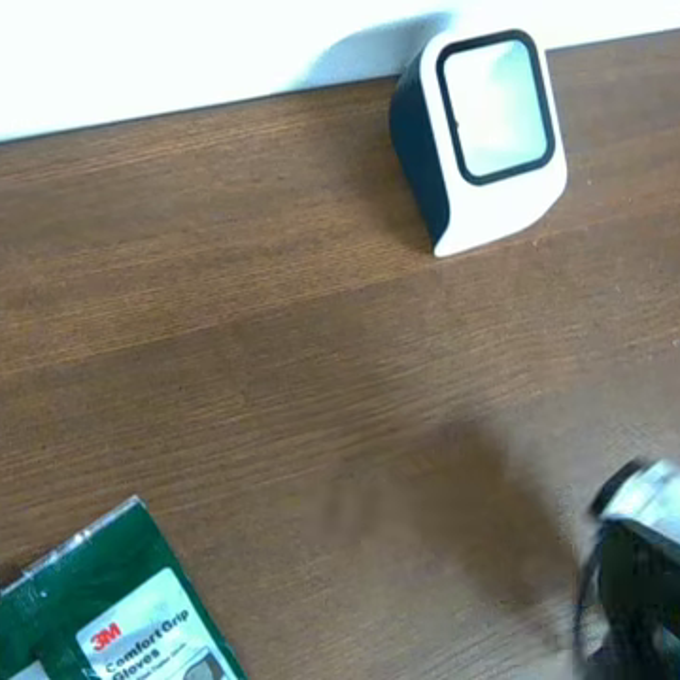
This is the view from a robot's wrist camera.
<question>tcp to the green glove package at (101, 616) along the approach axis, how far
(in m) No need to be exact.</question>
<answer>0.16 m</answer>
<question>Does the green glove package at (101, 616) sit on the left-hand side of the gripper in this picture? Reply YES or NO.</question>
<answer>YES</answer>
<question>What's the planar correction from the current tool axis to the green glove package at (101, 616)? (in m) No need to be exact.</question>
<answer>0.11 m left, 0.21 m down</answer>
